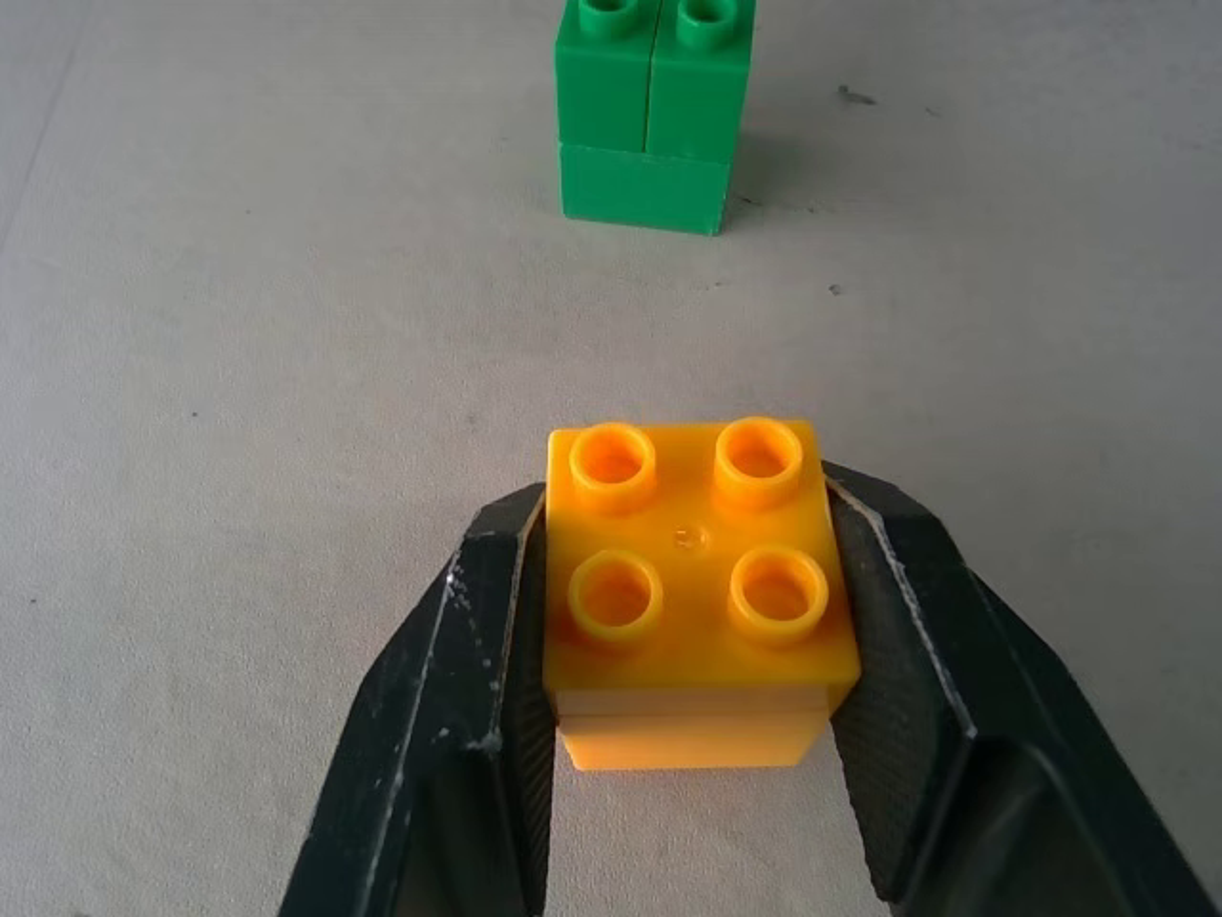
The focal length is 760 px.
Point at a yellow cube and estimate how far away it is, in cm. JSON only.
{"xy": [694, 593], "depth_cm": 8.0}
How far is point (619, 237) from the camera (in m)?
0.15
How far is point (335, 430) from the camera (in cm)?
13.2
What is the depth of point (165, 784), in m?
0.11
